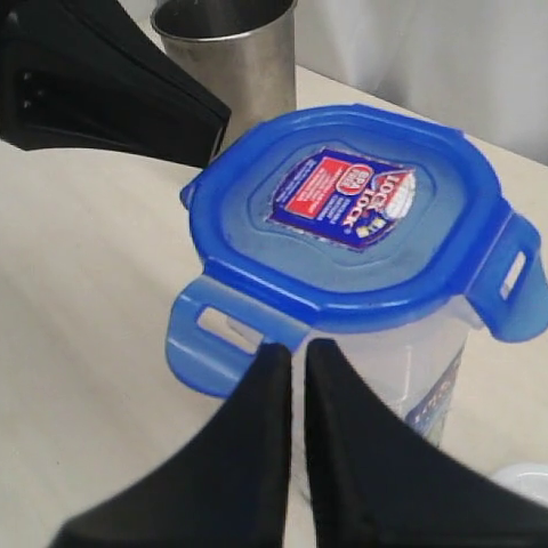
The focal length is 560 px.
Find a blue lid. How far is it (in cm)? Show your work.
Position in the image: (346, 217)
Edge pixels: (191, 226), (527, 221)
Size in the image = sqrt((527 - 191)**2 + (226 - 221)**2) = 336 px
Physical size ~ 9.1 cm
Distance = focal length * physical size / size in the image = 560 * 9.1 / 336 = 15.2 cm
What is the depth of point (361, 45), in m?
0.53
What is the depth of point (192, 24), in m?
0.38
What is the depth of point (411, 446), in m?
0.07
